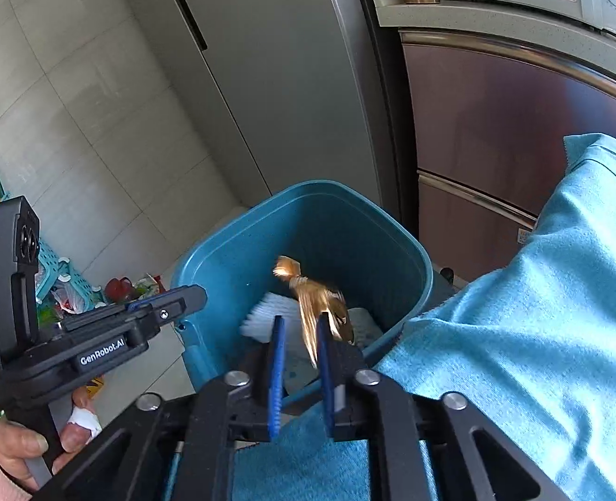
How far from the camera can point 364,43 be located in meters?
0.383

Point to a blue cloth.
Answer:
(553, 304)

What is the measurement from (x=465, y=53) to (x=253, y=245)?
1.370 feet

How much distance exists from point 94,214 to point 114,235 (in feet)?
0.456

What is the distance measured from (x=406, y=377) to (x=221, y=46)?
29.45 inches

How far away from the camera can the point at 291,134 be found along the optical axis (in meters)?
0.656

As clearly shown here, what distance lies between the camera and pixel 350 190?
24.4cm

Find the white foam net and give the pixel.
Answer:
[261, 315]

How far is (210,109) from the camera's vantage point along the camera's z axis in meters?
0.849

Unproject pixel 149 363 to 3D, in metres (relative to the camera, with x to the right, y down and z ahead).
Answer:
(-0.638, 0.457, 0.969)

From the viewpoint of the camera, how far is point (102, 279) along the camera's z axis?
3.522ft

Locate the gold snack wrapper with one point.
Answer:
(313, 299)

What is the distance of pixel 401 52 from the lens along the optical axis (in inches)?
16.72

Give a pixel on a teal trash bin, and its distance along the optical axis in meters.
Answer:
(343, 229), 0.281 meters

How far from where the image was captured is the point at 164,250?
4.118 ft

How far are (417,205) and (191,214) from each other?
1.012 metres

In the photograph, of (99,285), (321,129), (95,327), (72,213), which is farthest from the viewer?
(99,285)

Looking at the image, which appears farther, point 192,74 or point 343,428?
point 192,74

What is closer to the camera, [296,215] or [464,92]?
[296,215]

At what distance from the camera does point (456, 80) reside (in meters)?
0.360

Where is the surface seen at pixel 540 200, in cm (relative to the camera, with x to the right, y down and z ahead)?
(41.6, -9.1, 38.3)
